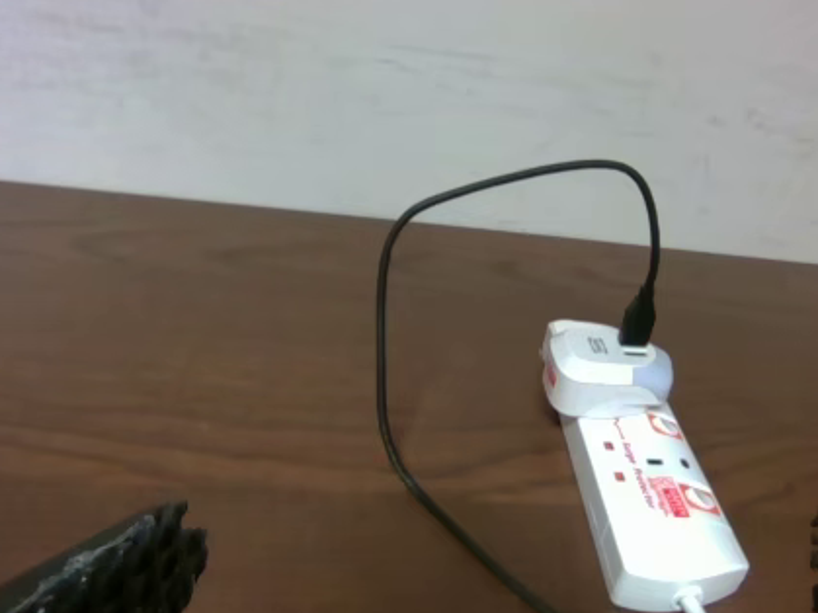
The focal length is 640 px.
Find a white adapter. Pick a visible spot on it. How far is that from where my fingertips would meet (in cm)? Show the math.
Where the fingertips would meet: at (490, 563), depth: about 9.5 cm
White adapter: at (604, 379), depth: about 35.4 cm
Forward = object depth - fingertip depth = 35.4 - 9.5 = 25.9 cm
Right of the fingertips: about 6.3 cm
Down from the fingertips: about -0.7 cm
Distance = sqrt(forward^2 + right^2 + down^2) = sqrt(25.9^2 + 6.3^2 + (-0.7)^2) = 26.7 cm
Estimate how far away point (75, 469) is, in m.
0.303
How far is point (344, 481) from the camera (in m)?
0.316
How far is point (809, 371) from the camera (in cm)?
47.7
